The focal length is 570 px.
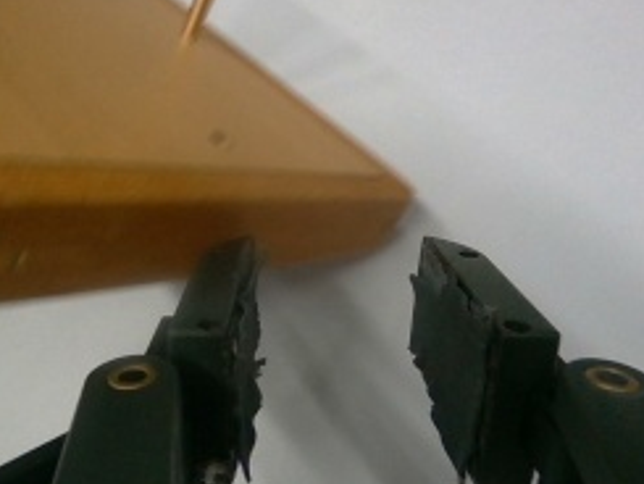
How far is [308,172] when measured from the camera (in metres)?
0.117

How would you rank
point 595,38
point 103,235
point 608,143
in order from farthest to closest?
point 595,38
point 608,143
point 103,235

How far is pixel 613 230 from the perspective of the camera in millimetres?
160

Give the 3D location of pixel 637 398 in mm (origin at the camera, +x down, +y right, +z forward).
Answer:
(18, 36, 68)

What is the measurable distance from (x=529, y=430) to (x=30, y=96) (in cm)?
9.5

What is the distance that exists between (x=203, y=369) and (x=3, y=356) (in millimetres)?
115

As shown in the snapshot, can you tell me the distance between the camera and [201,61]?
165 millimetres

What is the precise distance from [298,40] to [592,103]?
3.94 inches

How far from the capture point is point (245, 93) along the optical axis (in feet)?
0.527

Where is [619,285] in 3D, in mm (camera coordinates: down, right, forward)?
(11, 76, 152)

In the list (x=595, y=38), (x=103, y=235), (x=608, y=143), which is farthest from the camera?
(x=595, y=38)

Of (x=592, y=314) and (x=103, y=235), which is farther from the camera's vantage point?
(x=592, y=314)

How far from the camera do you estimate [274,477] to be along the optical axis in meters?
0.134

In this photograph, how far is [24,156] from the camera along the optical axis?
0.260ft

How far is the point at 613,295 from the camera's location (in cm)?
15.1

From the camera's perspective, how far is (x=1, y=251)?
78 mm

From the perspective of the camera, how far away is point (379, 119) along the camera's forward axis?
0.187 meters

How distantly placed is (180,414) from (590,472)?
43 mm

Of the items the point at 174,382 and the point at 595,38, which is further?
the point at 595,38

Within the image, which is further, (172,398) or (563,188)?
(563,188)

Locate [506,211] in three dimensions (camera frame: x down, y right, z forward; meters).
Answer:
(-0.008, 0.051, 0.166)

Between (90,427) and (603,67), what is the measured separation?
18.8cm

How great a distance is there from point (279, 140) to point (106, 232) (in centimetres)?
5.1
